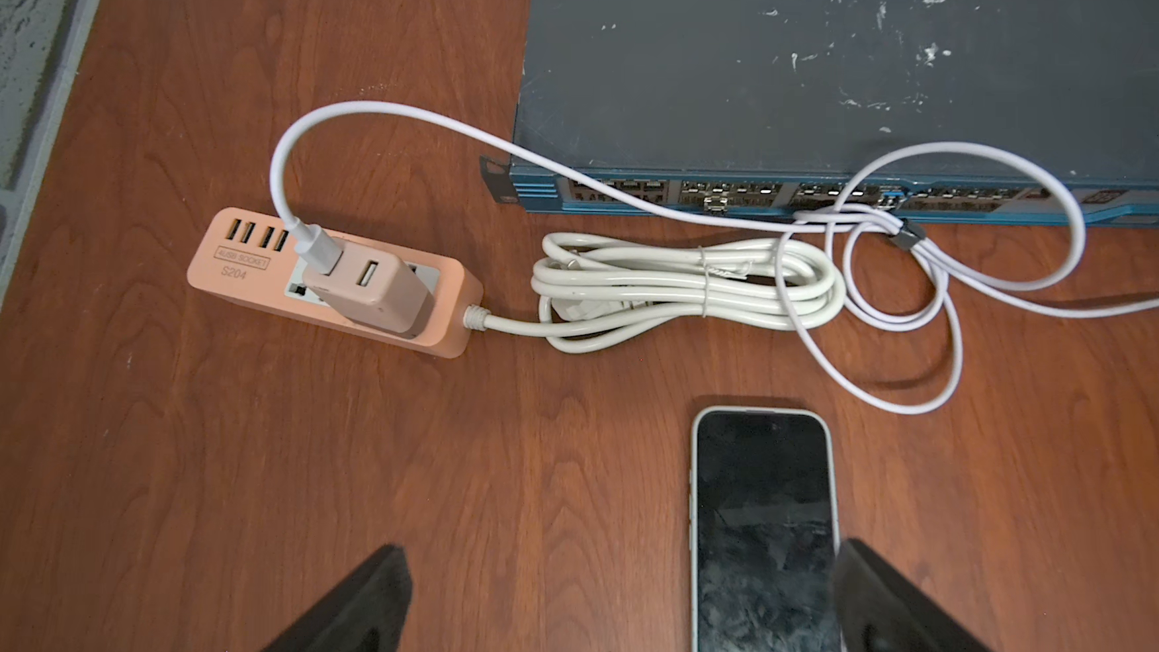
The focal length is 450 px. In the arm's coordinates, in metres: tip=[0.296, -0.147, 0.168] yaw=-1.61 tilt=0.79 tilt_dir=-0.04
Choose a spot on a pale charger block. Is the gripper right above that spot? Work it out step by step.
Pale charger block: at (375, 293)
Where the gripper would land: (627, 498)
Gap right in the picture: about -0.111 m
Gap up in the picture: about 0.085 m
Picture right, in the arm's axes = (cos(yaw), sin(yaw)) = (cos(-1.61), sin(-1.61)) = (-0.039, -0.999)
Picture up, in the arm's axes = (-sin(yaw), cos(yaw)) = (0.999, -0.039)
Move = gap right * picture right + gap up * picture up = -0.111 * (-0.039, -0.999) + 0.085 * (0.999, -0.039) = (0.089, 0.108) m
New position = tip + move = (0.296, -0.147) + (0.089, 0.108) = (0.385, -0.039) m
Length of the move = sqrt(0.089^2 + 0.108^2) = 0.140 m
Lined up (within 0.02 m)? 0.140 >= 0.02, so no
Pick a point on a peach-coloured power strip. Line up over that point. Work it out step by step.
Peach-coloured power strip: at (239, 267)
Where the gripper would land: (627, 498)
Gap right in the picture: about -0.220 m
Gap up in the picture: about 0.117 m
Picture right, in the arm's axes = (cos(yaw), sin(yaw)) = (cos(-1.61), sin(-1.61)) = (-0.039, -0.999)
Picture up, in the arm's axes = (-sin(yaw), cos(yaw)) = (0.999, -0.039)
Move = gap right * picture right + gap up * picture up = -0.220 * (-0.039, -0.999) + 0.117 * (0.999, -0.039) = (0.125, 0.215) m
New position = tip + move = (0.296, -0.147) + (0.125, 0.215) = (0.421, 0.068) m
Length of the move = sqrt(0.125^2 + 0.215^2) = 0.249 m
Lined up already (within 0.02 m)? 0.249 >= 0.02, so no
